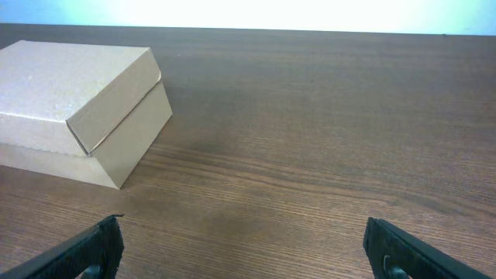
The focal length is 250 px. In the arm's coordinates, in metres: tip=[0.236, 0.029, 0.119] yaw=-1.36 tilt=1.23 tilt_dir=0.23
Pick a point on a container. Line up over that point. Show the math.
Container: pixel (77, 108)
Where the gripper would land: below the picture
Error right in the picture ≈ -0.145 m
Error up in the picture ≈ 0.126 m
Picture right, in the arm's axes = (cos(yaw), sin(yaw)) = (cos(-1.36), sin(-1.36)) = (0.209, -0.978)
Picture up, in the arm's axes = (-sin(yaw), cos(yaw)) = (0.978, 0.209)
Move = error right × picture right + error up × picture up = -0.145 × (0.209, -0.978) + 0.126 × (0.978, 0.209) = (0.093, 0.168) m
New position = tip + move = (0.236, 0.029) + (0.093, 0.168) = (0.329, 0.197) m
Length of the move = √(0.093² + 0.168²) = 0.192 m
Lined up to begin with (within 0.02 m)? 0.192 ≥ 0.02, so no
